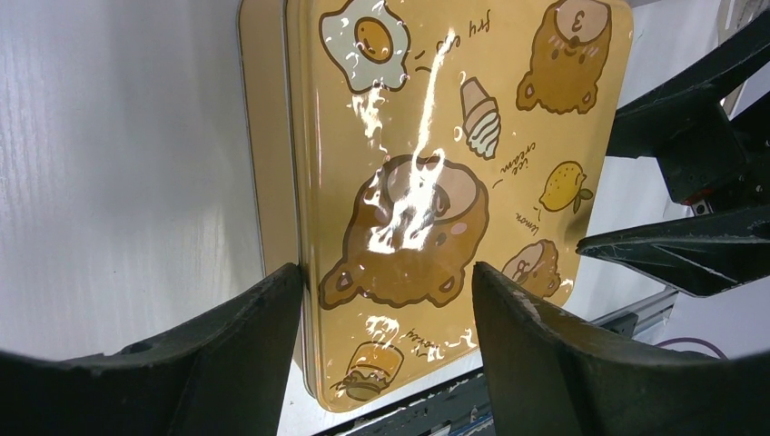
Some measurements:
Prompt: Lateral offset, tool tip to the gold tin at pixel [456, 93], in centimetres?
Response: right by 2.7 centimetres

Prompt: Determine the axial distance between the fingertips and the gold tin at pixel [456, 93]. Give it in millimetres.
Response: 53 millimetres

